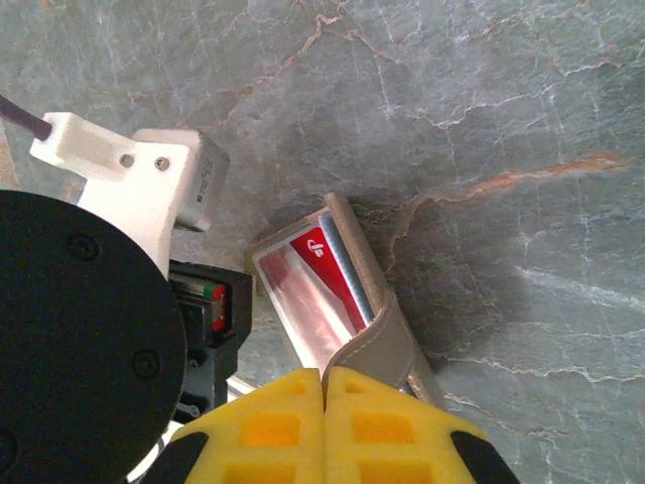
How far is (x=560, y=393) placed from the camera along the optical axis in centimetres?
16.6

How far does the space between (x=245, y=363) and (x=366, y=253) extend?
16.3 cm

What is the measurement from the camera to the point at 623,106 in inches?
5.01

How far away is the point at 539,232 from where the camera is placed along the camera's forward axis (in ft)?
0.501

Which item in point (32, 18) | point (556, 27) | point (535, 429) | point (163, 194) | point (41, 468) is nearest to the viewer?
point (41, 468)

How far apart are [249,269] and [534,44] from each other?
0.195 metres

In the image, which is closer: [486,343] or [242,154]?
[486,343]

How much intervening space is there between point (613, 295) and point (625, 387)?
0.126 feet

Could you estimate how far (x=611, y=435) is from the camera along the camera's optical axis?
160 millimetres

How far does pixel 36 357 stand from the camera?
64 mm

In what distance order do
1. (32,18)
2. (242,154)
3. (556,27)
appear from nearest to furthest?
1. (556,27)
2. (242,154)
3. (32,18)

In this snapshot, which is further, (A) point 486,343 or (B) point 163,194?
(A) point 486,343

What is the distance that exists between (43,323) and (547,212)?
0.158 metres

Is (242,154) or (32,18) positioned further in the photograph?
(32,18)

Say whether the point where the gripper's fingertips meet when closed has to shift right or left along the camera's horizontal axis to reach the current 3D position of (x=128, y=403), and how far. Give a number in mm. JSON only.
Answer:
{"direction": "left", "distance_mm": 37}

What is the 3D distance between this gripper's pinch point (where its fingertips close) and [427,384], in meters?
0.116

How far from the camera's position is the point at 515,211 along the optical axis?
156 mm

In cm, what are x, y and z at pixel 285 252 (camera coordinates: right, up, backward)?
(-2.4, -0.8, -23.0)

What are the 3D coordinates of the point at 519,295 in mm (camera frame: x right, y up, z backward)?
(81, -24, -165)

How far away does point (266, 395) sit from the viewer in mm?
76

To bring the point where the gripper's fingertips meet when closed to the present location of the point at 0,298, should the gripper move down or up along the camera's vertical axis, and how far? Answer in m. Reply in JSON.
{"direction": "up", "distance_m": 0.025}

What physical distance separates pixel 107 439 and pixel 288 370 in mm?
212

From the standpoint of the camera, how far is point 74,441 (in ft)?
0.208

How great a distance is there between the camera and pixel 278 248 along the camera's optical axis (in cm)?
23.4

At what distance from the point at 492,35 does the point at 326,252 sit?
12.1 centimetres

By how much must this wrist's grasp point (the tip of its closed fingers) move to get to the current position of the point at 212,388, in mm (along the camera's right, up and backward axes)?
(-47, -27, -68)

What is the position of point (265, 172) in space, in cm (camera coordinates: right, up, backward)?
(-3.5, 3.8, -22.8)
